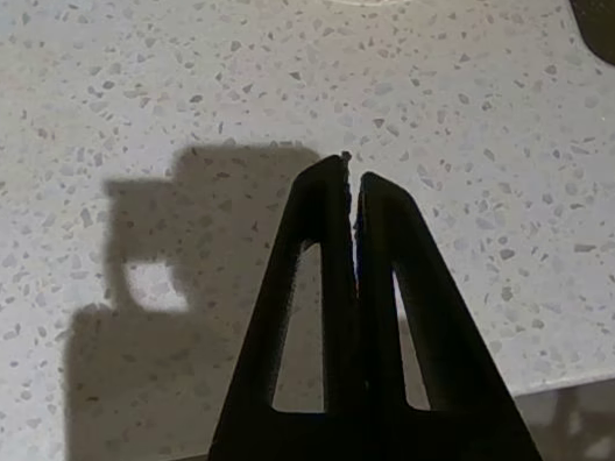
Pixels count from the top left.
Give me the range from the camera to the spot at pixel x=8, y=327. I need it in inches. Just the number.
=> 9.4
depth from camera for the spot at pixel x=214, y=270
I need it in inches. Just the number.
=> 9.8
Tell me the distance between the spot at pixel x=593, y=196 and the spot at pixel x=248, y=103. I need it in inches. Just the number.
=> 4.9
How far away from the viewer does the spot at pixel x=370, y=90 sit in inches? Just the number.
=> 10.7
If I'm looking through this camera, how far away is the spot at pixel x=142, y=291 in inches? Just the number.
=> 9.6
